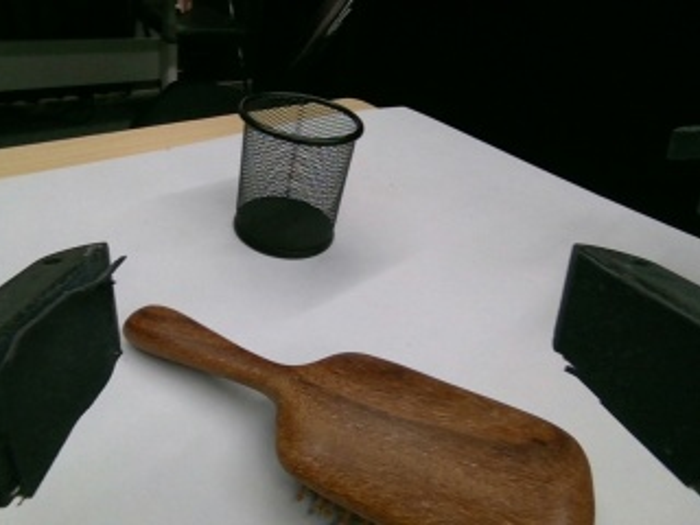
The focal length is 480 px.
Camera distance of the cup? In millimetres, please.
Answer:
The cup has a depth from the camera of 375 mm.
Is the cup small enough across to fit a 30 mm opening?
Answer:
No
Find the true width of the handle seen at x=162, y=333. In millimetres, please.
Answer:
The true width of the handle seen at x=162, y=333 is 22 mm.
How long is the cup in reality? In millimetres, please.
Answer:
The estimated length of the cup is 127 mm.
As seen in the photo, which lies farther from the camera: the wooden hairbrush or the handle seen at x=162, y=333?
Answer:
When the wooden hairbrush and the handle seen at x=162, y=333 are compared by camera distance, the farther is the handle.
